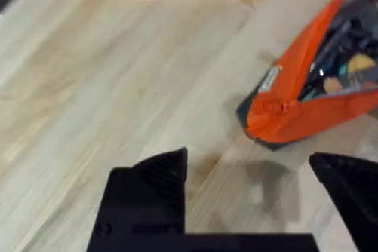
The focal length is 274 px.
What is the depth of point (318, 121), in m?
0.32
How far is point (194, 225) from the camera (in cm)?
35.2
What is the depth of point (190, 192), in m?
0.36
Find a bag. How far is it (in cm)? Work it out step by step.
Location: (302, 105)
Endpoints: (289, 47), (364, 113)
Size in pixels = sqrt((364 - 289)^2 + (113 - 47)^2) = 100 px
Physical size ≈ 11.8 cm
Distance from the camera = focal length * physical size / size in pixels = 274 * 11.8 / 100 = 32.3 cm
